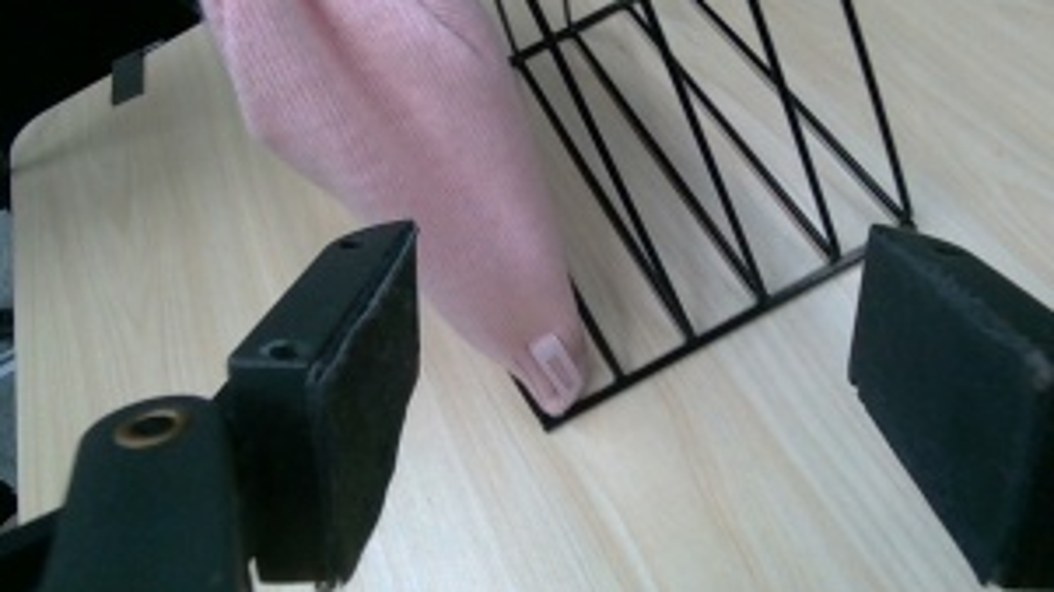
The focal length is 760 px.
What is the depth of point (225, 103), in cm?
44.9
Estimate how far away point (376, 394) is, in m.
0.082
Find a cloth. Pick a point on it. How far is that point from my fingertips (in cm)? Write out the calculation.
Where the fingertips would meet: at (623, 261), depth ≈ 11.2 cm
Cloth: at (379, 96), depth ≈ 19.2 cm
Forward = object depth − fingertip depth = 19.2 − 11.2 = 8.0 cm
Right of the fingertips ≈ -5.5 cm
Down from the fingertips ≈ -3.7 cm
Total distance = √(forward² + right² + down²) = √(8.0² + (-5.5)² + (-3.7)²) = 10.4 cm
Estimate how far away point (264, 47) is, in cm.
17.6
